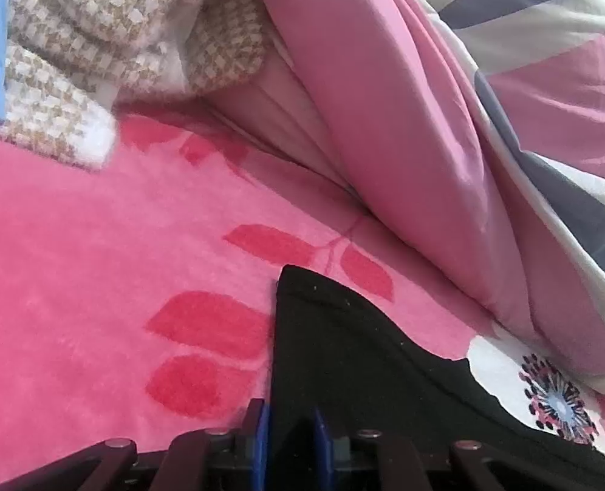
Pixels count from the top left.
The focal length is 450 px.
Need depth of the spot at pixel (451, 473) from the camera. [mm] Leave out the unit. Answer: 83
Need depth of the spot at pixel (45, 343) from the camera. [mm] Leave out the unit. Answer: 122
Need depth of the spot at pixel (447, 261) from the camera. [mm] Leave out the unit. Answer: 344
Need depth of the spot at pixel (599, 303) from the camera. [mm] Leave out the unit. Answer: 318
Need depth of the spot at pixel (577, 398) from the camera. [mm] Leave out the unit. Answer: 381
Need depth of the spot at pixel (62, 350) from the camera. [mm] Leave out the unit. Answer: 125
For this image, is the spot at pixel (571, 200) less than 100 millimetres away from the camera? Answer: no
